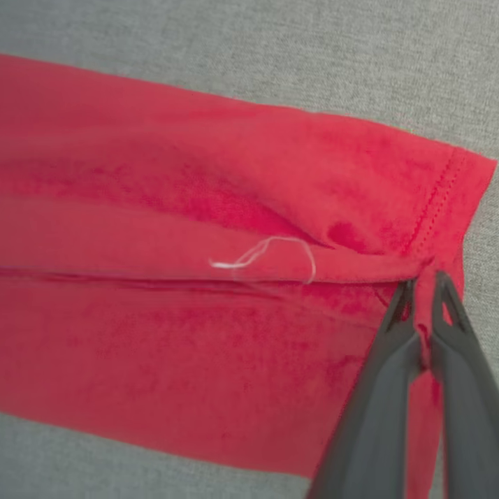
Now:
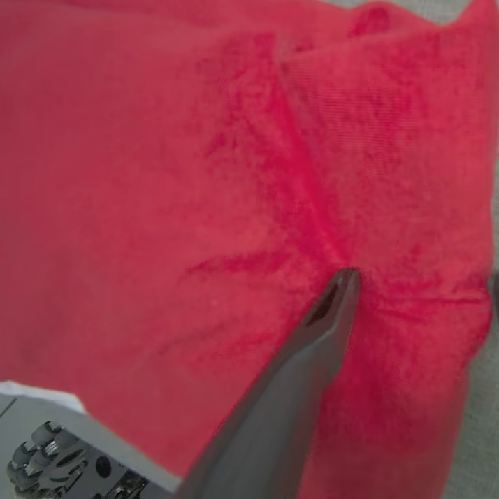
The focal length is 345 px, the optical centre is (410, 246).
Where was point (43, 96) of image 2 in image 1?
out of view
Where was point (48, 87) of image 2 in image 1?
out of view
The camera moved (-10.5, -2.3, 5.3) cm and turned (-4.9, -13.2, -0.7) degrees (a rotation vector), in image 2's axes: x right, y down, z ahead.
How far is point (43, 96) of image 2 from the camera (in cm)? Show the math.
In image 1: out of view, so can't triangulate
Estimated depth: about 12.8 cm
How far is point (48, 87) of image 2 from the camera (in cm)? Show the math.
In image 1: out of view, so can't triangulate
Estimated depth: about 12.7 cm
